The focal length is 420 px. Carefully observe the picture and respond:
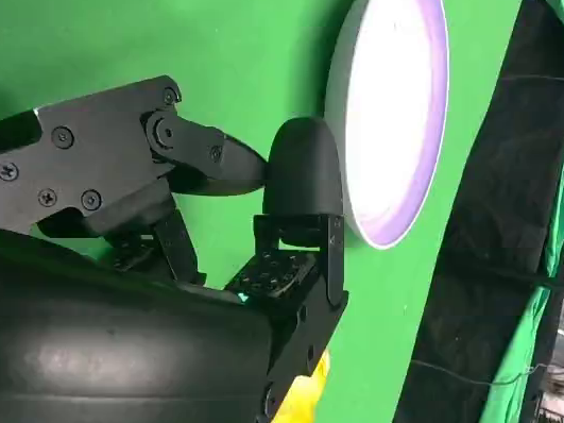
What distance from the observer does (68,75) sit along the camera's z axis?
13.7cm

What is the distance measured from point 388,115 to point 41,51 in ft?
0.854

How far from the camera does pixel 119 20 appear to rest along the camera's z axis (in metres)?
0.146

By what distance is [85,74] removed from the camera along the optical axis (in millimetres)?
141

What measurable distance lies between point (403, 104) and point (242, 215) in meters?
0.192

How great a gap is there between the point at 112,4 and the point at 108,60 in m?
0.018

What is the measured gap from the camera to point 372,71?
0.296 m

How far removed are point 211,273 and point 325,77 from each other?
13.7 centimetres

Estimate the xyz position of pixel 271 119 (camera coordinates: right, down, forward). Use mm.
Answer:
(-6, -50, 228)

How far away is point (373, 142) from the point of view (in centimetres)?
32.4

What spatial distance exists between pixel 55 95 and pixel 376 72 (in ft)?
0.745

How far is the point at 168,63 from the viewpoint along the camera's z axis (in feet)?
0.549

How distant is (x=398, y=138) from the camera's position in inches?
13.95

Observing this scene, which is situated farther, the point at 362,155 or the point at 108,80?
the point at 362,155

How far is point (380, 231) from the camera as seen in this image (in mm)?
337

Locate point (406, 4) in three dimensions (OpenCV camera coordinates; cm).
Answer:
(9.0, -14.9, 30.2)

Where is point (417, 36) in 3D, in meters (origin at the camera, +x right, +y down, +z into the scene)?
(0.107, -0.138, 0.331)

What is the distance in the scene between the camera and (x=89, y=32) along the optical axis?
0.139m

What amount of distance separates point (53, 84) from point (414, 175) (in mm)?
317
